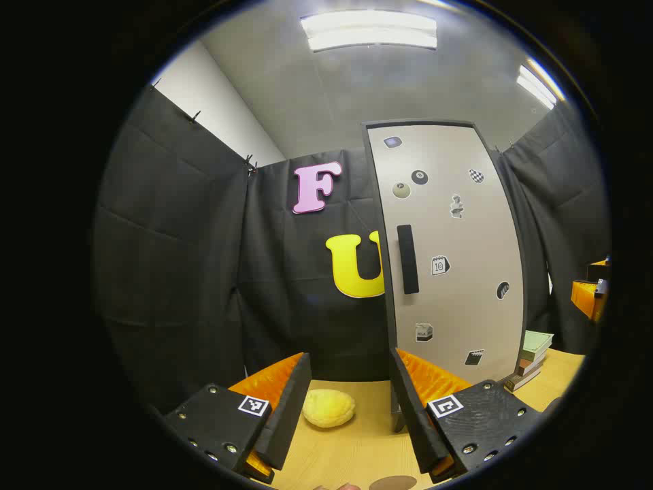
Less than 20 cm between the lens and the handle seen at x=407, y=259?
1: Yes 2: No
Answer: 2: No
Looking at this photo, what's the depth of the spot at pixel x=350, y=238?
1: 56 cm 2: 29 cm 3: 107 cm 4: 15 cm
Answer: 3: 107 cm
Figure out whether the spot at pixel x=258, y=145 or the spot at pixel x=294, y=209 is nearer the camera.
1: the spot at pixel x=294, y=209 2: the spot at pixel x=258, y=145
Answer: 1: the spot at pixel x=294, y=209
